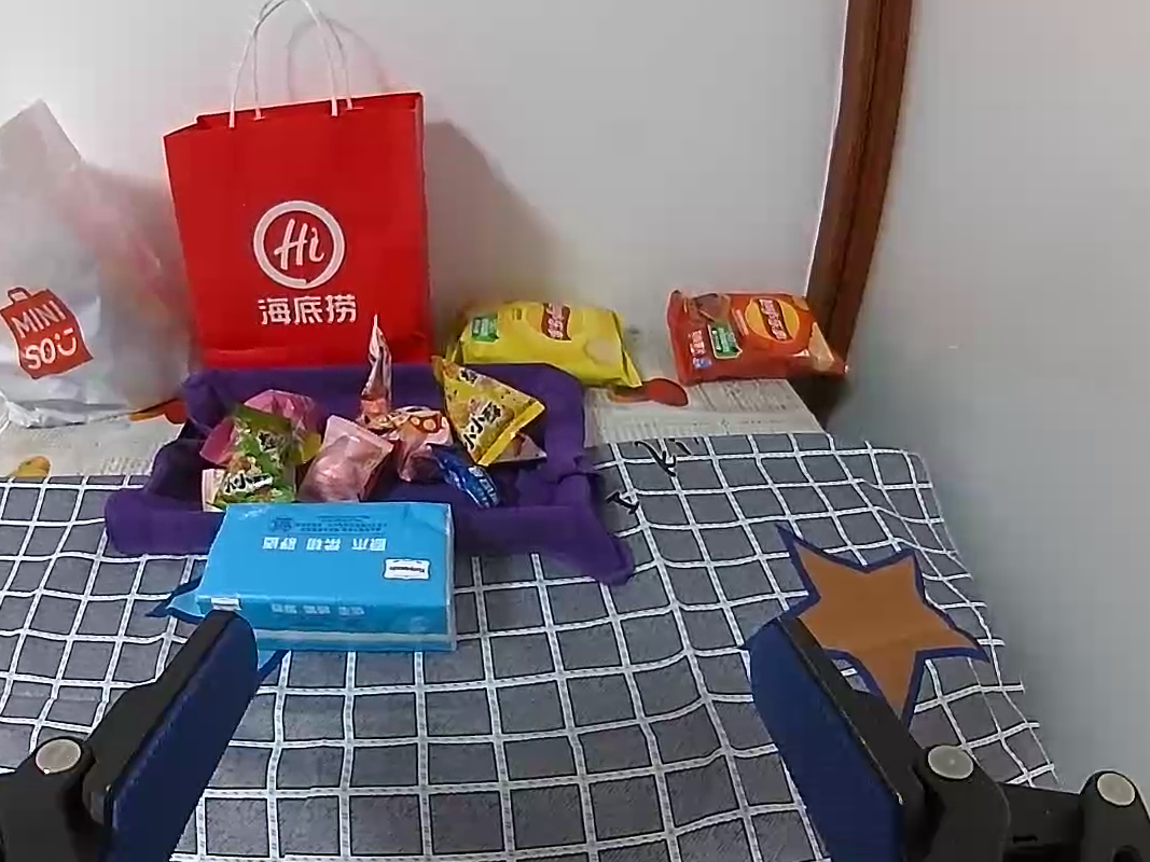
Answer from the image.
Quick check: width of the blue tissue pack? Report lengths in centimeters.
around 9.2 centimetres

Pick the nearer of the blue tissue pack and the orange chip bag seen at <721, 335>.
the blue tissue pack

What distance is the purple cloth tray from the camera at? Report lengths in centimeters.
around 45.2 centimetres

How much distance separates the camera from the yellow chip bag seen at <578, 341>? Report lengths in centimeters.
around 65.4 centimetres

